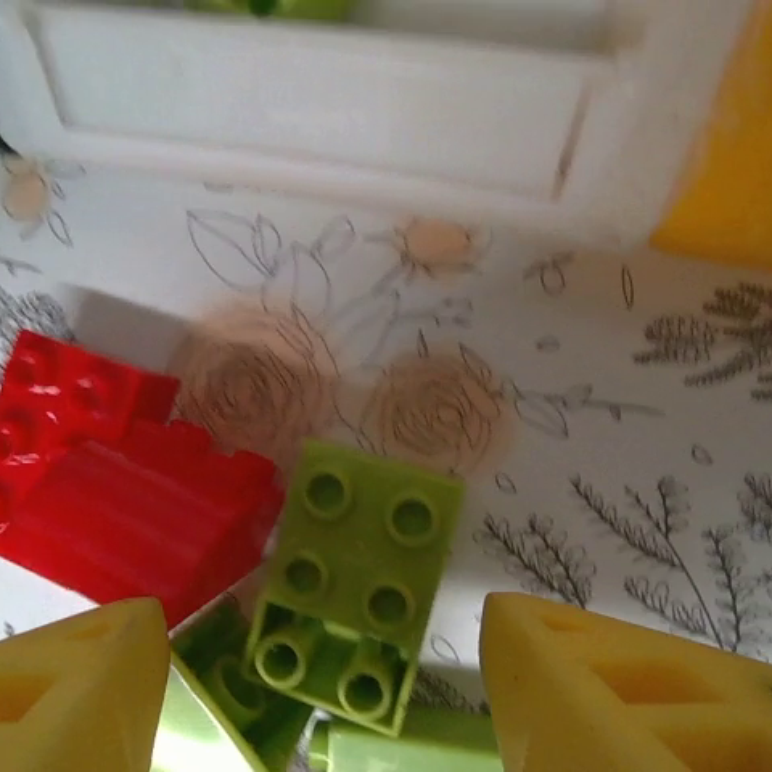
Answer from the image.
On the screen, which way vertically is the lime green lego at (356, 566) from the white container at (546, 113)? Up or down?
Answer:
down
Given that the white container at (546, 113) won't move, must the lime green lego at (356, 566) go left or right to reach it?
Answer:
right
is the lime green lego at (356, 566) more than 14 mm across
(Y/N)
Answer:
Y
